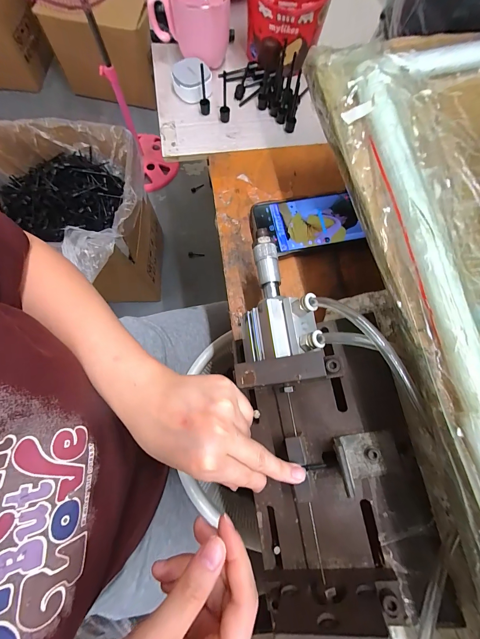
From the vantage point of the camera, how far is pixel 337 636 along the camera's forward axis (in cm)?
17.6

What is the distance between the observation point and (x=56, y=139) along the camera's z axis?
0.770 m

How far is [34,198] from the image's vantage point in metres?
0.764

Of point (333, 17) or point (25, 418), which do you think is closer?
point (25, 418)

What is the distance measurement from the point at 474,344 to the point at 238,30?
62.8cm

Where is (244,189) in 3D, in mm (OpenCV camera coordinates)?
(6, -177, 389)

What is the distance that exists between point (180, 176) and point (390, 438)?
1307 mm

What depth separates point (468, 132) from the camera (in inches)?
9.83

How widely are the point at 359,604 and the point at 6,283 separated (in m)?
0.347

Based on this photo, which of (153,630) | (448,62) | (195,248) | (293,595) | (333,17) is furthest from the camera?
(195,248)

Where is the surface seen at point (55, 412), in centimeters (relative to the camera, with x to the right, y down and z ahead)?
(-11.7, 5.9, 18.0)

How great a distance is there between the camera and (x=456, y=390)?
0.585 feet

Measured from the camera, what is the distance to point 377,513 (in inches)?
9.50

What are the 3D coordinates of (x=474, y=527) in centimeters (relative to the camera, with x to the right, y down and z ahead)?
(13.8, 12.2, 16.8)

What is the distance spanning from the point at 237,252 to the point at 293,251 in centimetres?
7.0

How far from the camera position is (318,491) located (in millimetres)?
256

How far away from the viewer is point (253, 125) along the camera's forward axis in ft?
1.385

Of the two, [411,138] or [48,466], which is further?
[411,138]

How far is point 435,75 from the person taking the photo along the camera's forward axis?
25.8cm

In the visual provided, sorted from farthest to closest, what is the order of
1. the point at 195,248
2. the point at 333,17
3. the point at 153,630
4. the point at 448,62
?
1. the point at 195,248
2. the point at 333,17
3. the point at 448,62
4. the point at 153,630

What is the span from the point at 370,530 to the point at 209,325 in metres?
0.384

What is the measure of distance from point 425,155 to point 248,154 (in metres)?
0.247

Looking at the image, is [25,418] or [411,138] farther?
[411,138]
